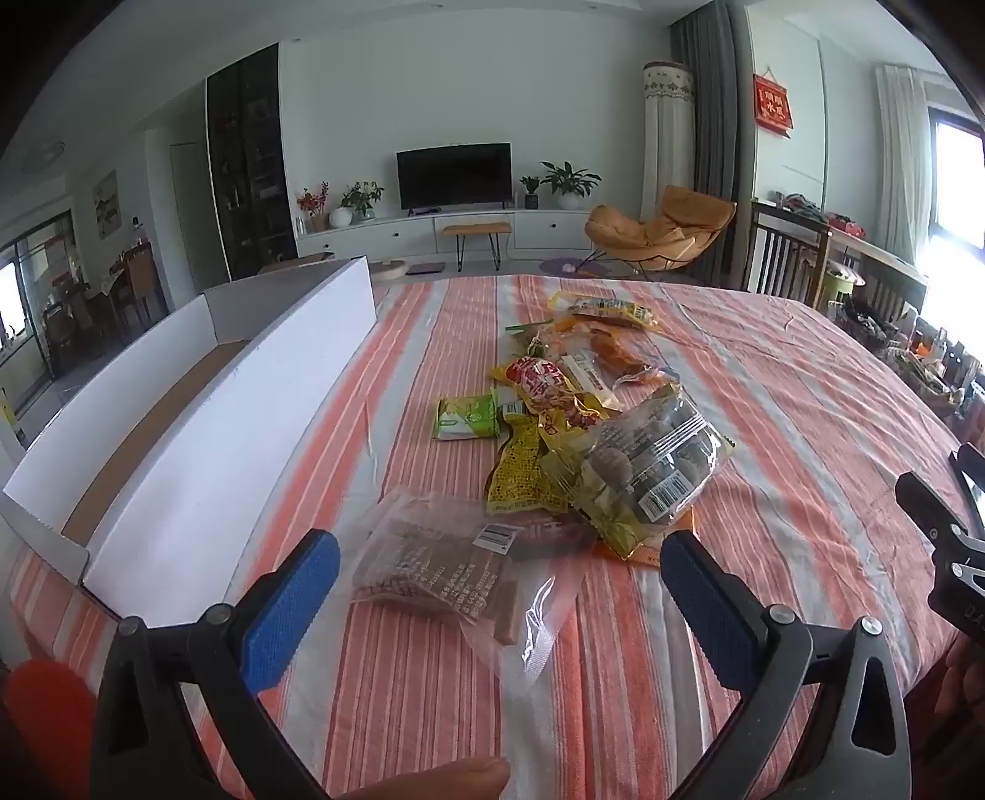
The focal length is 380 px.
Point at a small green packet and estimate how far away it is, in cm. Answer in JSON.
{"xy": [466, 417], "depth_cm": 31.4}
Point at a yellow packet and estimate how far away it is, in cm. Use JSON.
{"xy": [524, 474], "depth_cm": 25.1}
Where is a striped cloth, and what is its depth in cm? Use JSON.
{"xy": [770, 431], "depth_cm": 29.3}
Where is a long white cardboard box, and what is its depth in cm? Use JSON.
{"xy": [185, 444], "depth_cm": 16.1}
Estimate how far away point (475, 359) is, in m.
0.413
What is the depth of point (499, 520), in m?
0.218
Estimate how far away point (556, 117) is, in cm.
213.8
